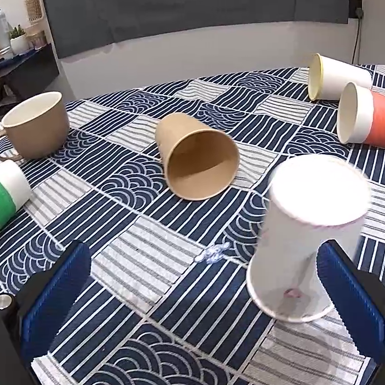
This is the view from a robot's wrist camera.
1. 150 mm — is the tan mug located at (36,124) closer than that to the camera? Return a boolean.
false
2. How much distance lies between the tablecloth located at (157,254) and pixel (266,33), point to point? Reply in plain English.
Close to 968 mm.
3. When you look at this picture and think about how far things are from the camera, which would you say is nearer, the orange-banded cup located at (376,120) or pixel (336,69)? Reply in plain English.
I'd say the orange-banded cup located at (376,120).
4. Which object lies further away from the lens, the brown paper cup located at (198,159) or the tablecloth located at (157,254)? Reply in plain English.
The more distant is the brown paper cup.
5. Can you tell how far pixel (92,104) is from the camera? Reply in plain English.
Pixel (92,104) sits about 475 mm away.
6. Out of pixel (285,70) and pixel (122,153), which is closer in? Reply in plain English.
It looks like pixel (122,153) is nearer.
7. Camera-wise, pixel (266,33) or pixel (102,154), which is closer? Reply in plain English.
It's pixel (102,154).
